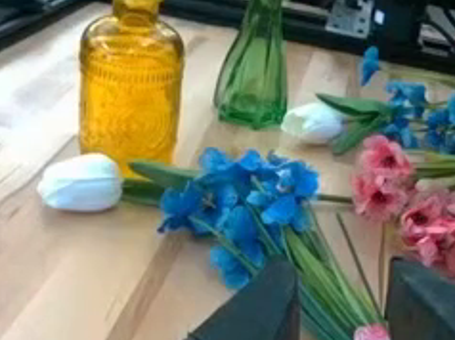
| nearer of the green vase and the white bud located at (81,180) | the white bud |
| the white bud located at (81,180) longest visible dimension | 4.7 cm |
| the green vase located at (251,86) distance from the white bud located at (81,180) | 18.7 cm |
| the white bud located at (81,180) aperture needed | 3.2 cm |
